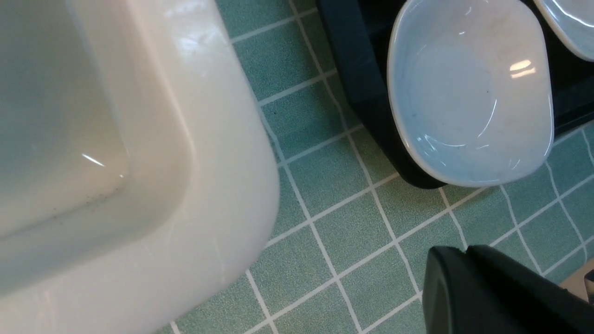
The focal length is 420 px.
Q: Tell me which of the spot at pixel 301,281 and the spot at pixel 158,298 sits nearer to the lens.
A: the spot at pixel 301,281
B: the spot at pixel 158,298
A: B
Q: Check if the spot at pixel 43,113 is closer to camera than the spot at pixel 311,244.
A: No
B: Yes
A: B
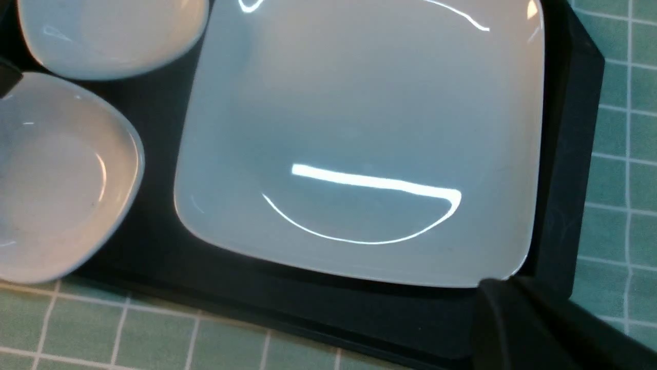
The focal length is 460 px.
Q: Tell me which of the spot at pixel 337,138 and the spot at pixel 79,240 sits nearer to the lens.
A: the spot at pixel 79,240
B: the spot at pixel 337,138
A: A
